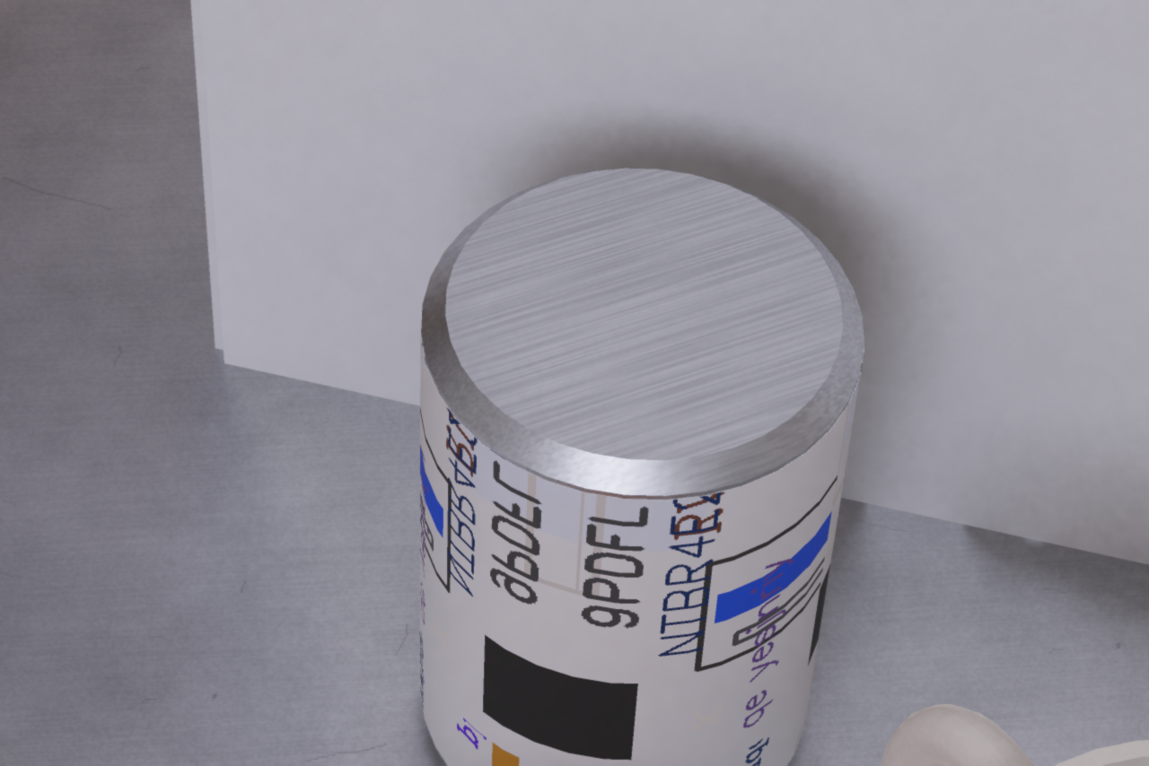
**Question:** Compute the depth of the can at pixel [629, 474] in camera coordinates. Answer in m. Answer in JSON.
**Answer:** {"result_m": 0.503}

**Question:** need distance the can at pixel [629, 474] to the point at [430, 256]
Answer in m. Answer in JSON.
**Answer:** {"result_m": 0.129}

**Question:** For this photo, is the point at [108, 318] or the point at [573, 701] closer to the camera? Answer in JSON.
**Answer:** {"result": "point at [573, 701]"}

